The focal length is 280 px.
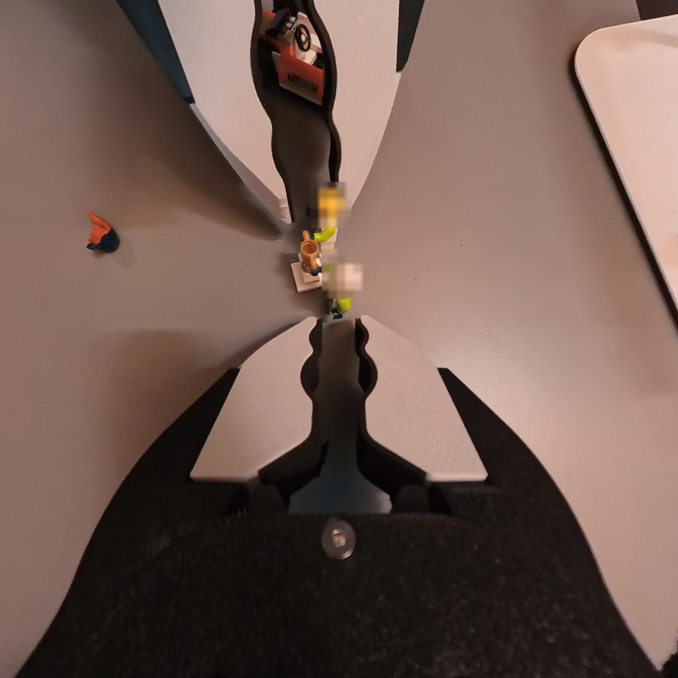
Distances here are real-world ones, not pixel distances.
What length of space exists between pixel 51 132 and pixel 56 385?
146mm

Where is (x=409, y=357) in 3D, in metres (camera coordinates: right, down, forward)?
(0.025, 0.006, 0.100)

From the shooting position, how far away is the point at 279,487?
69 mm

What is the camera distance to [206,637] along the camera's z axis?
3.9cm

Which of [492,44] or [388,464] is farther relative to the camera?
[492,44]

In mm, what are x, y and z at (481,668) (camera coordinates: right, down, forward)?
(19, 43, 37)

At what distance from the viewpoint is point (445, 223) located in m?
0.165

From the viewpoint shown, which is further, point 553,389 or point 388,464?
point 553,389

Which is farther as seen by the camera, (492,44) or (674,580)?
(492,44)

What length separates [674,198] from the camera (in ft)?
0.548

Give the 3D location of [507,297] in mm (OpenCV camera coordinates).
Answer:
(95, -23, 160)

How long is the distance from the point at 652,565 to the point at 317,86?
0.304m

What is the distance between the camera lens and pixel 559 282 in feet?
0.531

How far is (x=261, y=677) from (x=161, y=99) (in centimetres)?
24.9

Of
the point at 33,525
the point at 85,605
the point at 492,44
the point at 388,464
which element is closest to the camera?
the point at 85,605

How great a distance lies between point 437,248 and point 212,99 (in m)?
0.123

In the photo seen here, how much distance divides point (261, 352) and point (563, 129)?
0.744 feet

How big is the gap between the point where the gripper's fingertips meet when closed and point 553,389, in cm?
12.1

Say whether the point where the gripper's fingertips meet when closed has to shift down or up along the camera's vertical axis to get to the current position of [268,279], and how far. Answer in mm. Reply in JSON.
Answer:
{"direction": "up", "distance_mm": 24}

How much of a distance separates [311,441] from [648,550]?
19.4 cm

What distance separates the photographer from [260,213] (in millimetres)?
162

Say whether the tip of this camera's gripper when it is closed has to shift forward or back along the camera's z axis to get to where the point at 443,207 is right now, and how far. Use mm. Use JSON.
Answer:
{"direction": "forward", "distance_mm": 22}

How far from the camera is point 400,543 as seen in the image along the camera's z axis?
4.9 centimetres

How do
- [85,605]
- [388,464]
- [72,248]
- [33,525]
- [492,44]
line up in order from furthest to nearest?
1. [492,44]
2. [72,248]
3. [33,525]
4. [388,464]
5. [85,605]

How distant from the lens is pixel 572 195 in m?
0.170

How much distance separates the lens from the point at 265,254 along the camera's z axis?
0.159 metres

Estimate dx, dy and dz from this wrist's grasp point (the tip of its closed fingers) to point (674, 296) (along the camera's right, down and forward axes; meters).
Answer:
(0.186, -0.015, 0.013)
